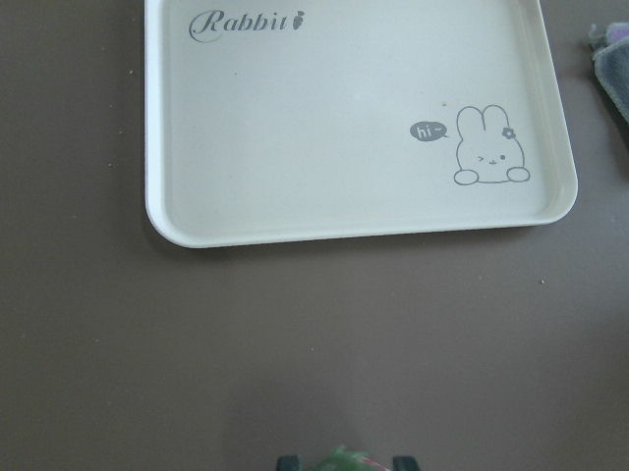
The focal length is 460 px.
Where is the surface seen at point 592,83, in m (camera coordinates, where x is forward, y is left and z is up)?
(0.369, -0.225, 0.125)

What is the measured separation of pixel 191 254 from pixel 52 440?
0.454 ft

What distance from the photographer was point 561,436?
0.31 m

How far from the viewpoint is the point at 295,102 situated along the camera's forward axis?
338 mm

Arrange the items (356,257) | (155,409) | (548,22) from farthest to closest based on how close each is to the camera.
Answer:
(548,22) → (356,257) → (155,409)

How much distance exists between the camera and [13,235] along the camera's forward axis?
298 millimetres

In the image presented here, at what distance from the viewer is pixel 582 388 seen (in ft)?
1.03

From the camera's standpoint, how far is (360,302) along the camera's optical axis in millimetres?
312

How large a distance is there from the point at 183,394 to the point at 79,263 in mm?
109

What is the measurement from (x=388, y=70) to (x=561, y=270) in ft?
0.65

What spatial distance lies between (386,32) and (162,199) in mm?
215

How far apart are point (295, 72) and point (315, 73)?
16 millimetres

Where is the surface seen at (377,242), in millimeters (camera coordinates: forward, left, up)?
(323, -44, -3)

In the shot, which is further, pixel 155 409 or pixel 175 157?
pixel 175 157

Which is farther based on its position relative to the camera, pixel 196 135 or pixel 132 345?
pixel 196 135

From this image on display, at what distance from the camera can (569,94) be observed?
365 mm

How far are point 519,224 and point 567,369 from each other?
4.18 inches

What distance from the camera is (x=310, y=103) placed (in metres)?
0.34

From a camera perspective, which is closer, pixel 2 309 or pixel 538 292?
pixel 2 309

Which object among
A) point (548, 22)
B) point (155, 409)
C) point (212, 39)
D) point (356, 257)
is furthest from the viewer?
point (548, 22)

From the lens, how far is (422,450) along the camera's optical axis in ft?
0.97

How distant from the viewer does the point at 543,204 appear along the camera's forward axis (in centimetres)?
34.0

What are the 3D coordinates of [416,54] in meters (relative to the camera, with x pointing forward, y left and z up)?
(0.357, -0.079, 0.144)
